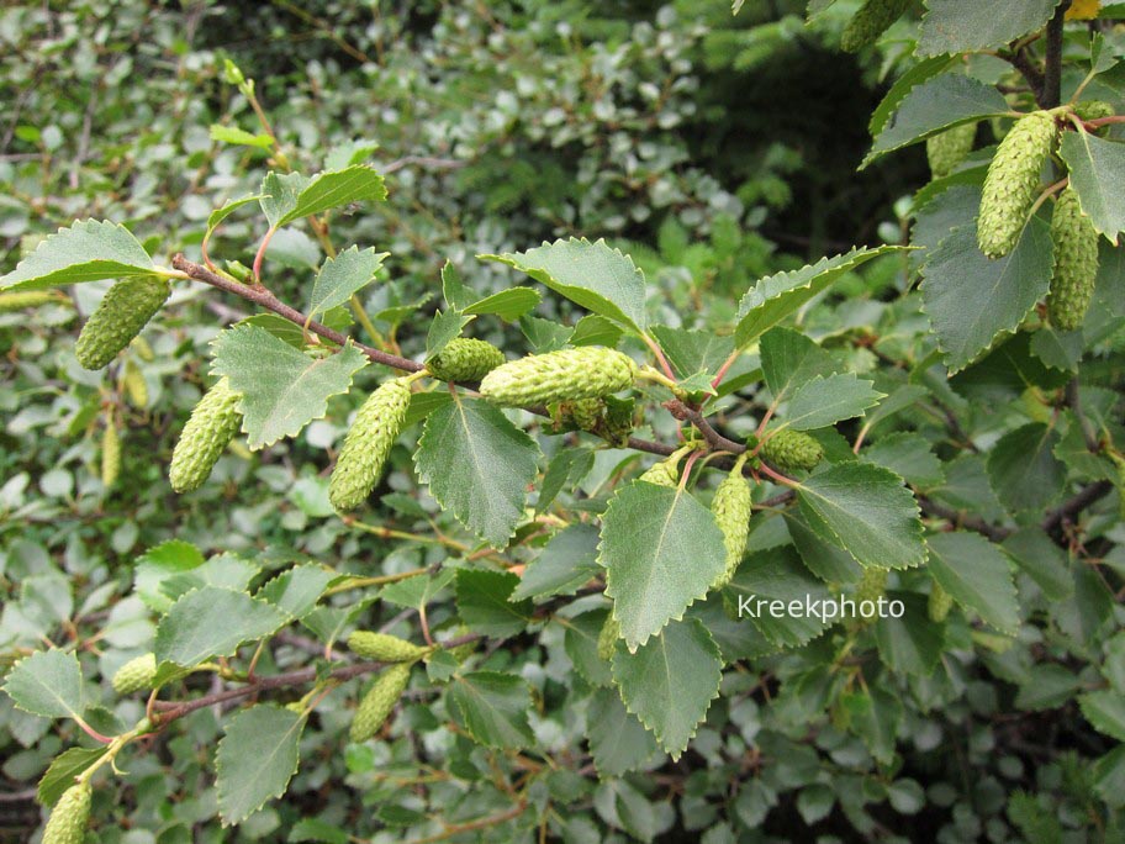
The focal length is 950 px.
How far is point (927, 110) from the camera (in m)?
0.18
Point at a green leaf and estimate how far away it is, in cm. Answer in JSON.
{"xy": [586, 277], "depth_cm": 16.3}
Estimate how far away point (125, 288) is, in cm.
15.9
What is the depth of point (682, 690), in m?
0.17
